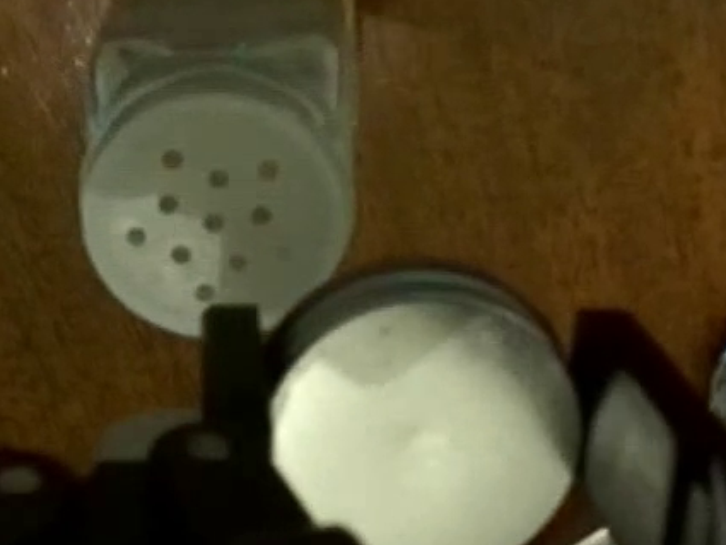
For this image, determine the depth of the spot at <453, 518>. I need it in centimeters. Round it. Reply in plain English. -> The depth of the spot at <453, 518> is 16 centimetres.
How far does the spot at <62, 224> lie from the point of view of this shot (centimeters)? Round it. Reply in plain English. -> The spot at <62, 224> is at a depth of 29 centimetres.
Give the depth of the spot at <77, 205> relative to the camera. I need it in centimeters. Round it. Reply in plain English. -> The camera is separated from the spot at <77, 205> by 29 centimetres.
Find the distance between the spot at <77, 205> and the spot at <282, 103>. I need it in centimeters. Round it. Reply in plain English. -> Measured point to point, the spot at <77, 205> and the spot at <282, 103> are 13 centimetres apart.
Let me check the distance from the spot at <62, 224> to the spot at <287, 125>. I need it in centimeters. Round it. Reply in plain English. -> The 3D distance between the spot at <62, 224> and the spot at <287, 125> comes to 13 centimetres.
